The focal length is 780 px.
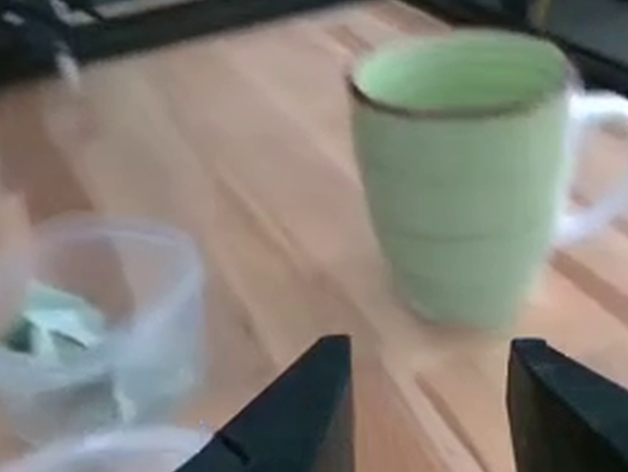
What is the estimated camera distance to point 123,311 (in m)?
0.363

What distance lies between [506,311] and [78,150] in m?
0.331

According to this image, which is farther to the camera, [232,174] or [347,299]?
[232,174]

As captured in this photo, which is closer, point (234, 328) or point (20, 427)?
point (20, 427)

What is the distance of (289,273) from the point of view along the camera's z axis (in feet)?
1.238

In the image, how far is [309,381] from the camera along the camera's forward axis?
9.1 cm

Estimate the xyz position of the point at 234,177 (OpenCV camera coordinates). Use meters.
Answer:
(-0.046, -0.035, 0.472)

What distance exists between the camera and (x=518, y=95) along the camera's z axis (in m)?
0.324

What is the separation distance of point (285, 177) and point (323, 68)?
0.177 m

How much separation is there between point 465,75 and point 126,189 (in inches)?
9.07

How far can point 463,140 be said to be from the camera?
27.6 centimetres

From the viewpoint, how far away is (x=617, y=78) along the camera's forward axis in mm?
502

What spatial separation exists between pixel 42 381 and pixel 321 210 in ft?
0.667

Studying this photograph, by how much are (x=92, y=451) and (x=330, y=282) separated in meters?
0.166

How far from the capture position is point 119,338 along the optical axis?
263 millimetres

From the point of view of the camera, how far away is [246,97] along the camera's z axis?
57.9cm

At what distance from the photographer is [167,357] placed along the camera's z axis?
288mm

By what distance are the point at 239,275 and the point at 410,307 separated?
0.089 metres

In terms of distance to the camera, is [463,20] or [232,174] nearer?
[232,174]

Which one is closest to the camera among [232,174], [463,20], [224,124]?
[232,174]

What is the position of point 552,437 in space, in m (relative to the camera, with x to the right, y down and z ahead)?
(0.026, 0.022, 0.084)

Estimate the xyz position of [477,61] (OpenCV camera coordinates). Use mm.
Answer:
(72, -76, 335)

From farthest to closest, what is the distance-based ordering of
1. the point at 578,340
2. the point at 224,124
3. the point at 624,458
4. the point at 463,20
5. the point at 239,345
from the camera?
the point at 463,20, the point at 224,124, the point at 239,345, the point at 578,340, the point at 624,458
